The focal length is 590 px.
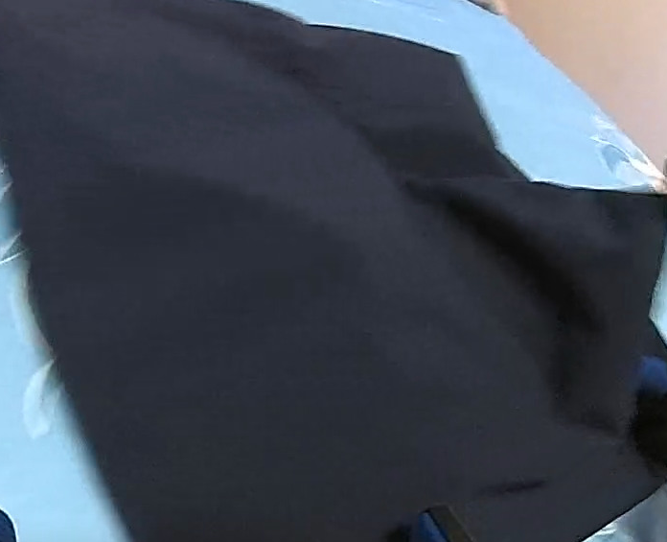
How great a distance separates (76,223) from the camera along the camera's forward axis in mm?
192

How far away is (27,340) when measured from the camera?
18.2cm

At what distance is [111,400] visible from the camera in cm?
16.4

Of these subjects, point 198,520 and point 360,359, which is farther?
point 360,359

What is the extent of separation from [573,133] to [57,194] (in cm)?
51.6

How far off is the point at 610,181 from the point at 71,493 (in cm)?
52.5

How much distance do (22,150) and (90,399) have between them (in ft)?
0.36

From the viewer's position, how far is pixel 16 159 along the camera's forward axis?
0.672 feet

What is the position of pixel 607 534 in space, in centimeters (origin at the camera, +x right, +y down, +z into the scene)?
(12.9, 10.9, 22.6)

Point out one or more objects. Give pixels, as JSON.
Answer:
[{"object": "navy garment", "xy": [296, 270]}]

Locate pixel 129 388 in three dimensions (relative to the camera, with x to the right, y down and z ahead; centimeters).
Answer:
(-6.0, 3.4, 16.5)

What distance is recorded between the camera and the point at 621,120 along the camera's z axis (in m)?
1.12

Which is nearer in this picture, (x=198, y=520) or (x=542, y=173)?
(x=198, y=520)

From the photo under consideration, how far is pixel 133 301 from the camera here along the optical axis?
0.589 ft

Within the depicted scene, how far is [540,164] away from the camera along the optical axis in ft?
1.49

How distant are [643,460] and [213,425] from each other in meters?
0.17

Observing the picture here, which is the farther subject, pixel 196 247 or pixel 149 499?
pixel 196 247

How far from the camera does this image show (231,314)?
18.1 cm
